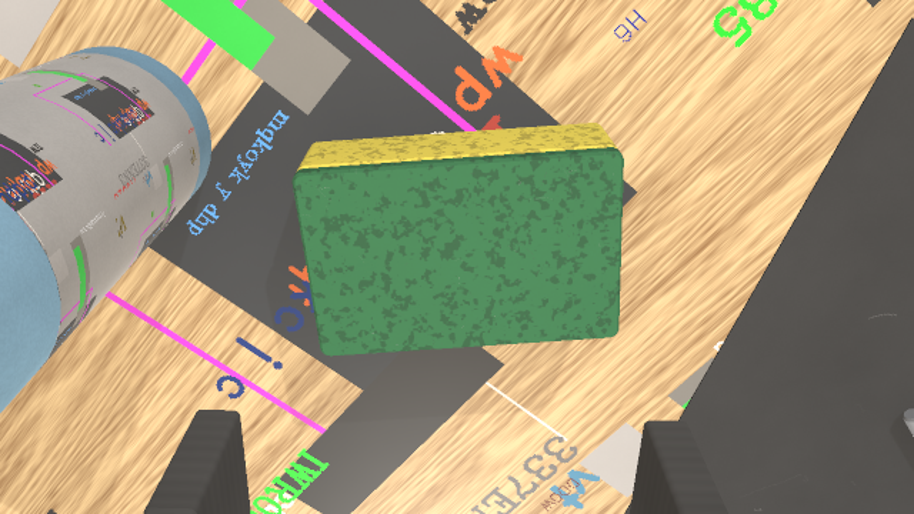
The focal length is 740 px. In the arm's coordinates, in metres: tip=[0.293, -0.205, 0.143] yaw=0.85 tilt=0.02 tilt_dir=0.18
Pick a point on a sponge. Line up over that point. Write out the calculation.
Sponge: at (463, 239)
Going straight down, the gripper lands at: (442, 238)
Gap right in the image: about 0.007 m
Gap up in the image: about 0.000 m
Image right, in the arm's axes = (cos(yaw), sin(yaw)) = (cos(0.85), sin(0.85)) = (0.660, 0.751)
Image up, in the arm's axes = (-sin(yaw), cos(yaw)) = (-0.751, 0.660)
Move = gap right * image right + gap up * image up = 0.007 * (0.660, 0.751) + 0.000 * (-0.751, 0.660) = (0.005, 0.005) m
New position = tip + move = (0.293, -0.205) + (0.005, 0.005) = (0.298, -0.200) m
Distance to move = sqrt(0.005^2 + 0.005^2) = 0.007 m
Lined up before moving (within 0.02 m)? 0.007 < 0.02, so yes
